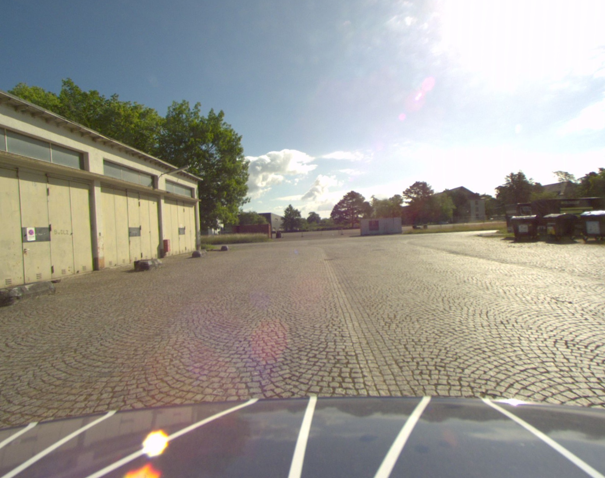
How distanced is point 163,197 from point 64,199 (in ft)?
25.2

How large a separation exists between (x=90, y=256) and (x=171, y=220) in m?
8.01

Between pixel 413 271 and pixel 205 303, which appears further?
pixel 413 271

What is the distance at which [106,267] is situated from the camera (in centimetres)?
1478

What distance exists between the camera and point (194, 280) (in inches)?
450

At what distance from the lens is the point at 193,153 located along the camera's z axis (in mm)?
26631

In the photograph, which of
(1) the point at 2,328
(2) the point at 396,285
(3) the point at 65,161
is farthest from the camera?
(3) the point at 65,161

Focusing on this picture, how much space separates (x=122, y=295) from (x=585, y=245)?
61.7 ft

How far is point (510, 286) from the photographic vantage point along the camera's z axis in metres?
7.76

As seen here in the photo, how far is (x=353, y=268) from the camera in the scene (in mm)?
12736

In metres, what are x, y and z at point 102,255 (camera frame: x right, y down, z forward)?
(-8.30, 0.69, 14.35)

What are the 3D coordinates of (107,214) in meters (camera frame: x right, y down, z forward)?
(-8.50, -1.08, 15.04)

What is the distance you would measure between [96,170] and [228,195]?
16.3 meters

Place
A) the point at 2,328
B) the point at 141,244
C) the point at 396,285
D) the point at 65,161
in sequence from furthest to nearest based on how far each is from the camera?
the point at 141,244 → the point at 65,161 → the point at 396,285 → the point at 2,328

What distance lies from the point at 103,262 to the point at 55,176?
13.0 ft

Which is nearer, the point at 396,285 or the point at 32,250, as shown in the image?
the point at 396,285

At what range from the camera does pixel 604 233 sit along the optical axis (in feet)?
50.4

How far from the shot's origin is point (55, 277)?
11979mm

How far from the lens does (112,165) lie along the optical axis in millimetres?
15611

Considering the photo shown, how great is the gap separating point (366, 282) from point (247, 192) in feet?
84.7

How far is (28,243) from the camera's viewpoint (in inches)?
431

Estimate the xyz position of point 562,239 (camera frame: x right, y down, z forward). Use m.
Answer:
(14.31, 0.03, 17.92)

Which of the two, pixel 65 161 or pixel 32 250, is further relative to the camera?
pixel 65 161
